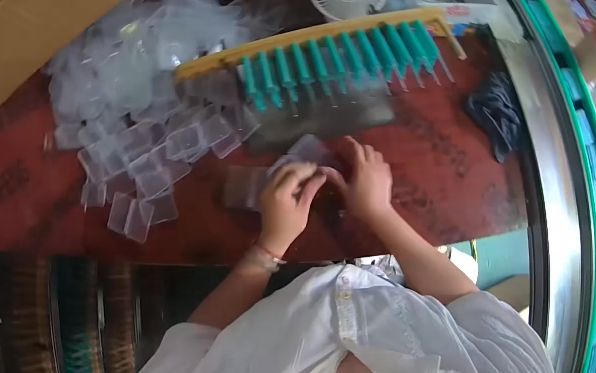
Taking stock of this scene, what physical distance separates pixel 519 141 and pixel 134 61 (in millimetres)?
790

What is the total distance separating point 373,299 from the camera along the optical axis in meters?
0.313

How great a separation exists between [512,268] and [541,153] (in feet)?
3.807

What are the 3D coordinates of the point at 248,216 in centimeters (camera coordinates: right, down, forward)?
(-9.5, 5.8, 58.3)

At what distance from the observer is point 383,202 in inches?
18.65

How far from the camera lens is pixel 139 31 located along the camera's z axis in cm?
46.0

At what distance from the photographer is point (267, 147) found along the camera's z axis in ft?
1.872

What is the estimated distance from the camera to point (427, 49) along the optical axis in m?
0.438

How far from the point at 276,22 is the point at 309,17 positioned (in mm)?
85

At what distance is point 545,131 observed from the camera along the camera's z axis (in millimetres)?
504

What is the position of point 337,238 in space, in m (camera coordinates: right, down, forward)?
(0.071, 0.093, 0.539)

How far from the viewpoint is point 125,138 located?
22.74 inches

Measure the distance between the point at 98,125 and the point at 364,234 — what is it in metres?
0.585

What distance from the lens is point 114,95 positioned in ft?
1.659

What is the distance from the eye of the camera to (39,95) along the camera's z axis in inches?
17.66

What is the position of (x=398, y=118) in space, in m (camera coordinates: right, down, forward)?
(0.200, -0.129, 0.571)

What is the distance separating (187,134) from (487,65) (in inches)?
27.14

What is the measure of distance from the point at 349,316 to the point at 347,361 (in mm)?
54
